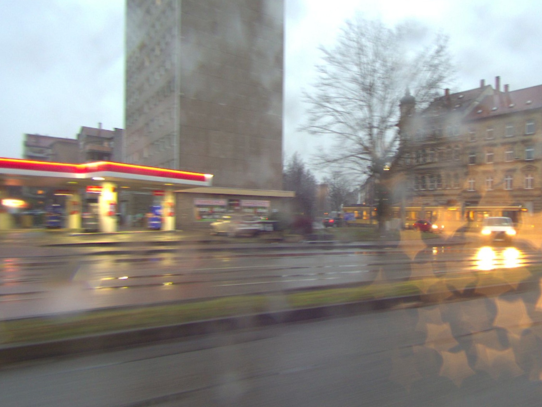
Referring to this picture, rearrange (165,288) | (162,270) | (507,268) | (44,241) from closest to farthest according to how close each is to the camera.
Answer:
(507,268)
(162,270)
(44,241)
(165,288)

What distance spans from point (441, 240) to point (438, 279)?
1980 cm

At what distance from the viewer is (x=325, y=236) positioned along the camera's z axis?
23218 mm

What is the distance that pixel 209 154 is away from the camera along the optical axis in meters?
41.7

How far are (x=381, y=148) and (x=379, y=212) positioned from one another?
15.3 feet

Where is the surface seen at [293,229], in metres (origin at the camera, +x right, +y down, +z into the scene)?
(1.51, 1.59, 24.55)

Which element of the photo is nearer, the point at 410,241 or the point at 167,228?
the point at 410,241

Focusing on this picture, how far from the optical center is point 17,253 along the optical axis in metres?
16.9

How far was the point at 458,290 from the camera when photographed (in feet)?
21.8

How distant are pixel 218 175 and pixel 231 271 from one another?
32755 millimetres

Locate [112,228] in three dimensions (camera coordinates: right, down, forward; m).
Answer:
(-11.15, 1.73, 28.54)

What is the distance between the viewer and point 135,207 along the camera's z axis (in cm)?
4642

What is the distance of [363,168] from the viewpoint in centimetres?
2965

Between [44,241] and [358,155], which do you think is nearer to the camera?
[44,241]

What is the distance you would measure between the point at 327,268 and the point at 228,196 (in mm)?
33061

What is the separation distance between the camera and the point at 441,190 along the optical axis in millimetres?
58594

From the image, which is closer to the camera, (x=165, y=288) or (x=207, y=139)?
(x=165, y=288)

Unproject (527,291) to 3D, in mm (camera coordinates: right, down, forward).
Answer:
(4910, 1629, 6849)

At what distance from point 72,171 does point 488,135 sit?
52.2 metres

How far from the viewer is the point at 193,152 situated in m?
41.0

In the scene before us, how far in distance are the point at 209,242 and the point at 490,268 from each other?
14961mm

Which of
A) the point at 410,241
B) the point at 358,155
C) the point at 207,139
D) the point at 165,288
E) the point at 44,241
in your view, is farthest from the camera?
the point at 207,139

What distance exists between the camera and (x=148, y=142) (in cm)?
4888
